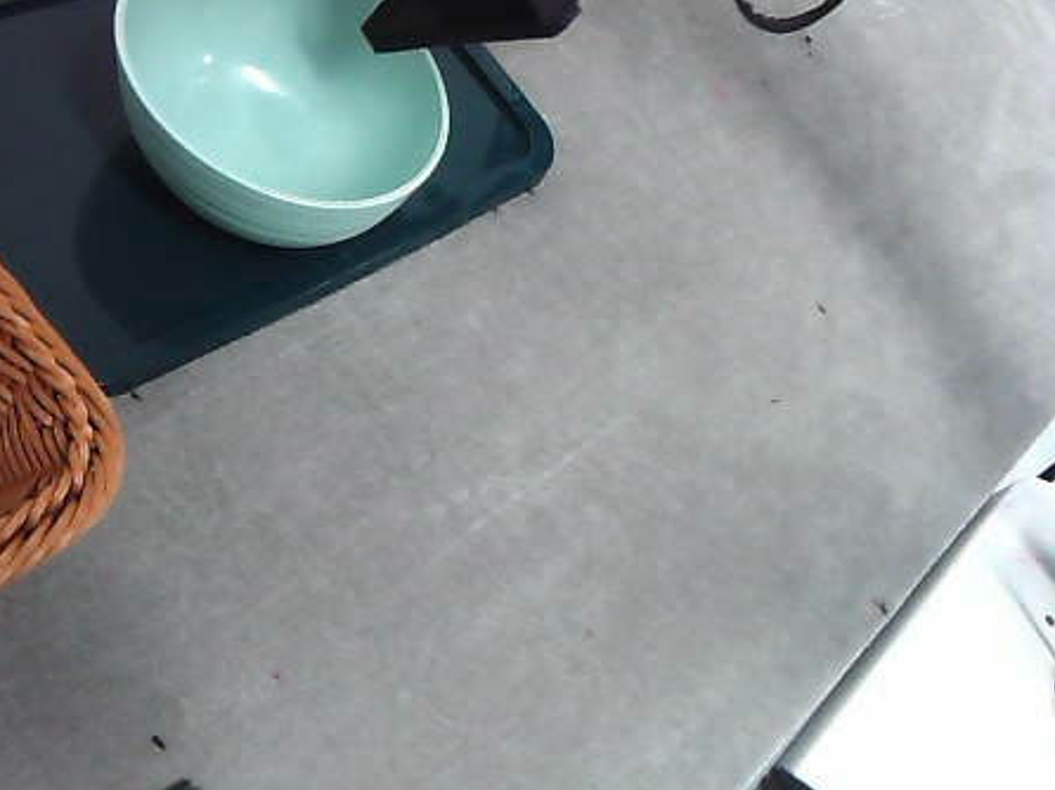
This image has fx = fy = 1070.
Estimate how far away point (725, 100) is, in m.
0.585
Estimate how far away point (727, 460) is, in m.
0.484
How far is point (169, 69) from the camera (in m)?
0.407
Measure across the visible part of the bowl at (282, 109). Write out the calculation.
Actual size ≈ 11.7 cm
Edges: (126, 113), (450, 113)
Size in pixels = 450 − 126 = 324 px
